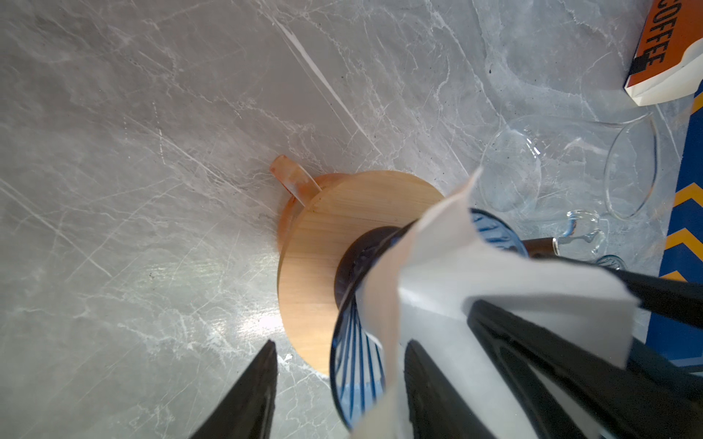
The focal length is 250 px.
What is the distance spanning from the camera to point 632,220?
16.23 inches

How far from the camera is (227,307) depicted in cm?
21.3

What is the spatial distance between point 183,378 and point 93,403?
0.201 ft

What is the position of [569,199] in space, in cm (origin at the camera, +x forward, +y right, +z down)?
(34.9, 32.2, -2.0)

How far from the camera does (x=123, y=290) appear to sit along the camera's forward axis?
0.186 m

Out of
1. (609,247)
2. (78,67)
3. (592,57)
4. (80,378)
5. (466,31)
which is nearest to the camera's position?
(78,67)

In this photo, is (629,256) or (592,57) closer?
(592,57)

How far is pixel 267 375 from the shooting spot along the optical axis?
7.6 centimetres

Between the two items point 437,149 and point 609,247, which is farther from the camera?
point 609,247

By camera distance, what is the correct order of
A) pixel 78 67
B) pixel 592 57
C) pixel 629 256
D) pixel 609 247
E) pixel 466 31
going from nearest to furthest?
1. pixel 78 67
2. pixel 466 31
3. pixel 592 57
4. pixel 609 247
5. pixel 629 256

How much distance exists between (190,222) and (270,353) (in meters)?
0.150

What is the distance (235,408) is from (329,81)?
0.218 metres

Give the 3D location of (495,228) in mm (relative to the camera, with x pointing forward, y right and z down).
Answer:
(96, 60, 5)

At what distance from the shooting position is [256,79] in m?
0.196

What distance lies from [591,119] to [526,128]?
0.419 ft

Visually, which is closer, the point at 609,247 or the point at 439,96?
the point at 439,96

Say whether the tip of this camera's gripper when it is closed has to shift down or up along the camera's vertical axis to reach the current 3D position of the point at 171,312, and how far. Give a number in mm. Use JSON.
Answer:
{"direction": "down", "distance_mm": 23}

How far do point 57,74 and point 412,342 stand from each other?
0.833ft

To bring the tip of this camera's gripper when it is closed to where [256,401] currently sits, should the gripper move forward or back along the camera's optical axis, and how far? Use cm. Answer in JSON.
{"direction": "back", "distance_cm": 2.8}

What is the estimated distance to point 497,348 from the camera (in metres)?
0.094

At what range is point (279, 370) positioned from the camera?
0.238 metres

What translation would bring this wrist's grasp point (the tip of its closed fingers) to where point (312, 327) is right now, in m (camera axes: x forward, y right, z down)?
(0.039, -0.016, 0.007)

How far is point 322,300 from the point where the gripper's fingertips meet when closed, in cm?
4.1

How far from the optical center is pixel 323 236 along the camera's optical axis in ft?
0.419

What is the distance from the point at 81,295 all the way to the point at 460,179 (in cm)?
35.0

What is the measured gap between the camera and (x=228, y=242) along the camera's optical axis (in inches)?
8.12

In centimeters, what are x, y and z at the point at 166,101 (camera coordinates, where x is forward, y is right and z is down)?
(17.8, -12.7, -7.7)
